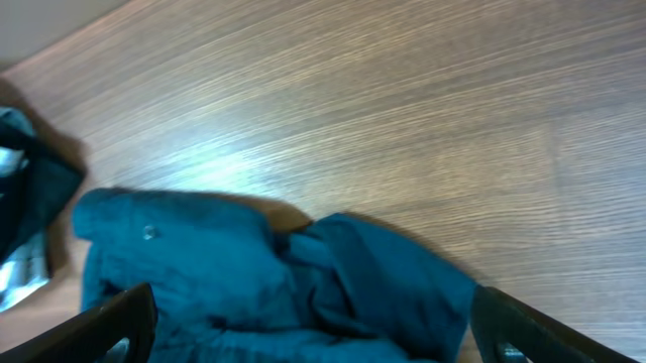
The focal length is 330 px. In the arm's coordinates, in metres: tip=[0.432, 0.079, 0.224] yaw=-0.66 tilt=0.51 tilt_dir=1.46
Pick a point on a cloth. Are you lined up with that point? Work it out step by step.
Cloth: at (330, 292)
Spot straight below the gripper: (388, 216)
Error right in the picture ≈ -0.047 m
Error up in the picture ≈ -0.065 m
Picture right, in the arm's axes = (cos(yaw), sin(yaw)) = (cos(-0.66), sin(-0.66)) = (0.790, -0.613)
Picture up, in the arm's axes = (-sin(yaw), cos(yaw)) = (0.613, 0.790)
Move = error right × picture right + error up × picture up = -0.047 × (0.790, -0.613) + (-0.065) × (0.613, 0.790) = (-0.077, -0.023) m
New position = tip + move = (0.432, 0.079) + (-0.077, -0.023) = (0.355, 0.056) m
Distance to move = √((-0.077)² + (-0.023)²) = 0.080 m
Lined up (within 0.02 m)? 0.080 ≥ 0.02, so no
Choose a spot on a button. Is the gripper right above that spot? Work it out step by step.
Button: at (148, 230)
Spot straight below the gripper: (388, 216)
Error right in the picture ≈ -0.243 m
Error up in the picture ≈ -0.019 m
Picture right, in the arm's axes = (cos(yaw), sin(yaw)) = (cos(-0.66), sin(-0.66)) = (0.790, -0.613)
Picture up, in the arm's axes = (-sin(yaw), cos(yaw)) = (0.613, 0.790)
Move = error right × picture right + error up × picture up = -0.243 × (0.790, -0.613) + (-0.019) × (0.613, 0.790) = (-0.204, 0.134) m
New position = tip + move = (0.432, 0.079) + (-0.204, 0.134) = (0.228, 0.213) m
Distance to move = √((-0.204)² + 0.134²) = 0.244 m
Lined up (within 0.02 m)? 0.244 ≥ 0.02, so no
